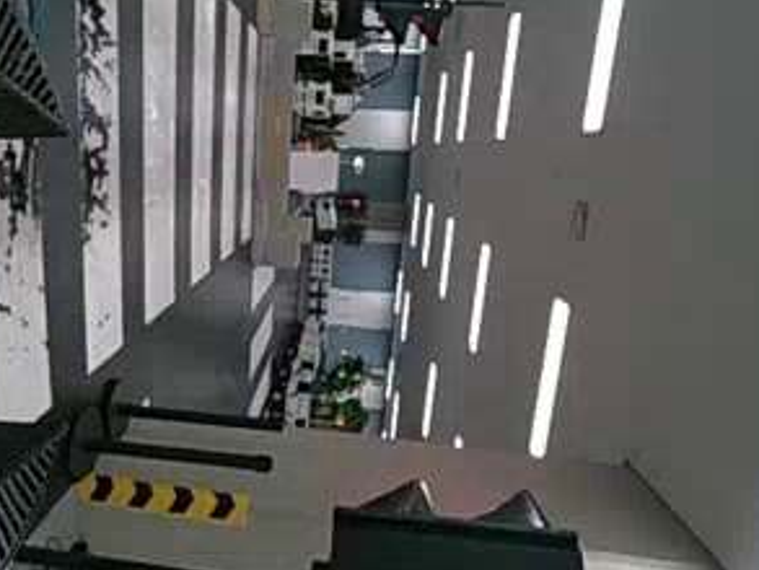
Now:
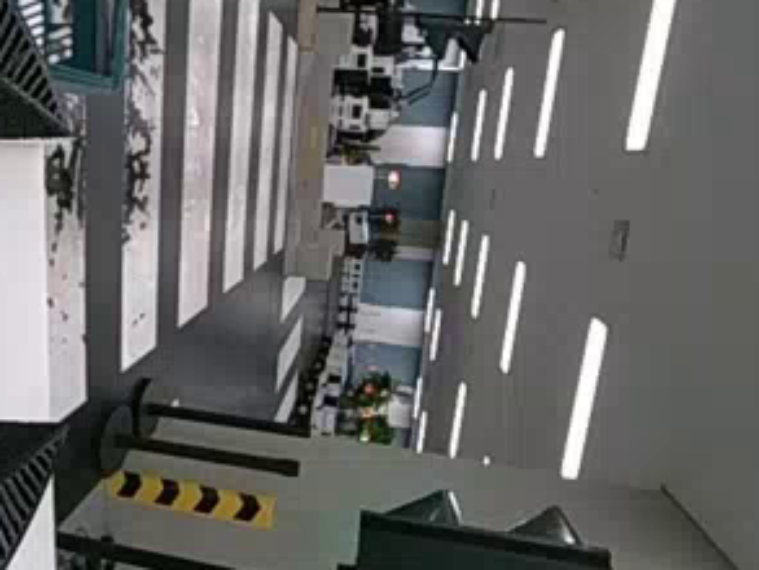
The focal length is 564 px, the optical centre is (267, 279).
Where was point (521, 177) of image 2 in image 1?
[484, 159]
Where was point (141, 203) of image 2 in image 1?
[100, 201]
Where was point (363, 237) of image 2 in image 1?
[331, 222]
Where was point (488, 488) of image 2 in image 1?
[460, 473]
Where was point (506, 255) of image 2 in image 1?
[472, 237]
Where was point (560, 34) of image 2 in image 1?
[518, 17]
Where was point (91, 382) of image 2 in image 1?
[57, 388]
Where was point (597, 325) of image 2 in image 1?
[559, 304]
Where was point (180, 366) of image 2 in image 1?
[149, 364]
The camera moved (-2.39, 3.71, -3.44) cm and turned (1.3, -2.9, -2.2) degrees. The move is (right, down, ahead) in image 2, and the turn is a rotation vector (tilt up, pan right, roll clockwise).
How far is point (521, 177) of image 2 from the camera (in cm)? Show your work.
Match in image 1: (484, 159)
Lens distortion: small
Without the rotation = (484, 159) rotated by (-1.3, 2.9, 2.2) degrees = (521, 179)
Disparity in y = 179 − 177 = 2 px, too small to triangulate
Depth ≈ 662.0 cm
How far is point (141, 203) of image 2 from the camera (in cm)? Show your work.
Match in image 1: (100, 201)
Lens distortion: small
Without the rotation = (100, 201) rotated by (-1.3, 2.9, 2.2) degrees = (134, 209)
Disparity in x = 134 − 141 = -7 px, too small to triangulate
Depth ≈ 268.1 cm
